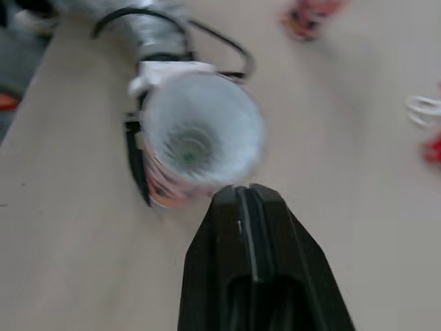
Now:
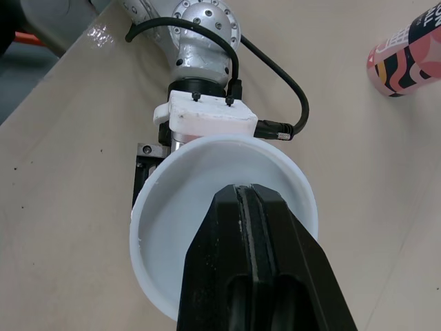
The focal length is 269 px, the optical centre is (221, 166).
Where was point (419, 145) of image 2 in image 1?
[341, 68]
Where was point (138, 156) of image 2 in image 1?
[125, 123]
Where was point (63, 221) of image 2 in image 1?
[78, 210]
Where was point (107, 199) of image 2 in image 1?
[109, 181]
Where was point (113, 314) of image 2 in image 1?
[147, 272]
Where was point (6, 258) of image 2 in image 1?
[39, 255]
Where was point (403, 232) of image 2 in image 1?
[354, 136]
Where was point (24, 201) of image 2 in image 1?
[38, 203]
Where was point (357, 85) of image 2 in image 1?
[277, 38]
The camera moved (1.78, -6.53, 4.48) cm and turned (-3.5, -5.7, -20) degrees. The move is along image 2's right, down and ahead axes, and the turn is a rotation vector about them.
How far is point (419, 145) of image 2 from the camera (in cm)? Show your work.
Same point in image 1: (341, 68)
Lens distortion: small
With the camera's turn undone = (341, 68) rotated by (3.5, 5.7, 20) degrees = (409, 99)
Disparity in y = 99 - 145 = -46 px
Pixels from centre = 99 - 166 = -67 px
Depth = (focal length * move down - pixels from centre * move ahead) / disparity = (269 * (-6.53) - (-67) * 4.48) / (-46) = (-1756.57 - (-300.16)) / (-46) = -1456.41 / (-46) = 31.7 cm
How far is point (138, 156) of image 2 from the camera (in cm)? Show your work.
Same point in image 1: (125, 123)
Lens distortion: small
With the camera's turn undone = (125, 123) rotated by (3.5, 5.7, 20) degrees = (175, 82)
Disparity in y = 82 - 156 = -74 px
Pixels from centre = 82 - 166 = -84 px
Depth = (focal length * move down - pixels from centre * move ahead) / disparity = (269 * (-6.53) - (-84) * 4.48) / (-74) = (-1756.57 - (-376.32)) / (-74) = -1380.25 / (-74) = 18.7 cm
